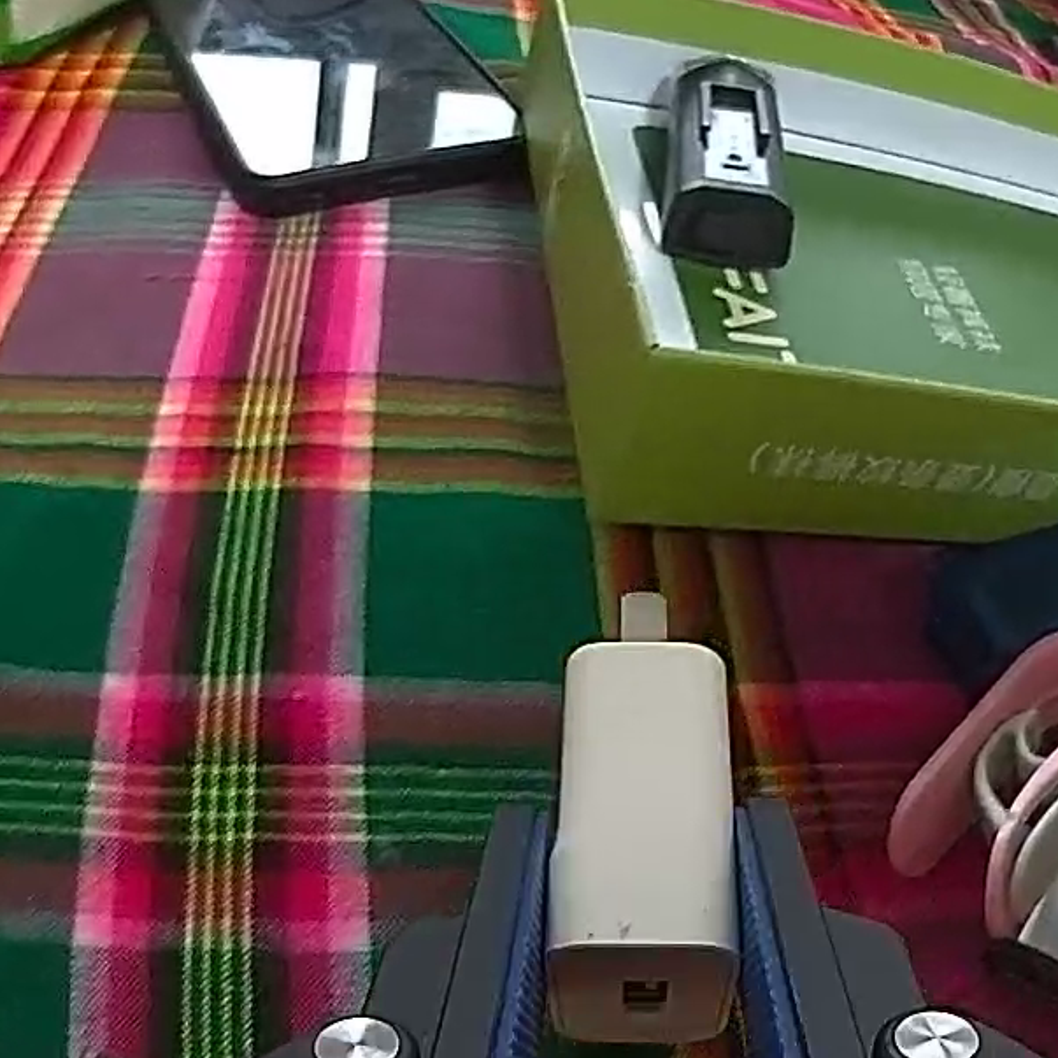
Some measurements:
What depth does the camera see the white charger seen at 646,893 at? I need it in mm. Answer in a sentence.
The white charger seen at 646,893 sits 101mm from the camera.
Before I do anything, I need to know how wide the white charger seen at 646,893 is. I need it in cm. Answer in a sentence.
Width-wise, the white charger seen at 646,893 comes in at 1.8cm.
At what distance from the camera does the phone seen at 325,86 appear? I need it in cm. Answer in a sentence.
The phone seen at 325,86 has a depth from the camera of 24.4cm.
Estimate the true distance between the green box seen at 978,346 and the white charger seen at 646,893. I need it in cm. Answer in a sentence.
The vector from the green box seen at 978,346 to the white charger seen at 646,893 has a length of 17.0cm.
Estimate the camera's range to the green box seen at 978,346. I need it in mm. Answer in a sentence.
In camera coordinates, the green box seen at 978,346 has a depth of 230mm.
